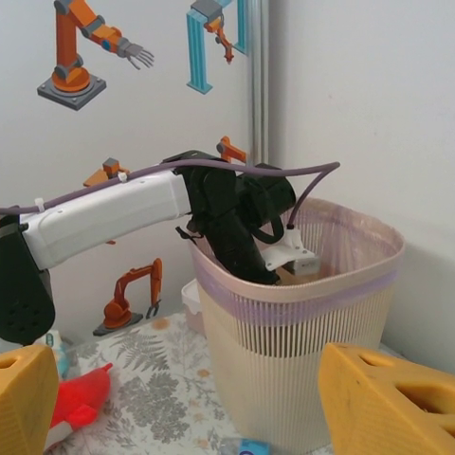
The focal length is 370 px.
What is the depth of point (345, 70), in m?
0.706
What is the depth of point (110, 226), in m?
0.404
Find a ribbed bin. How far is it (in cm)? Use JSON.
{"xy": [299, 332], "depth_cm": 41.7}
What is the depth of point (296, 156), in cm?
87.6
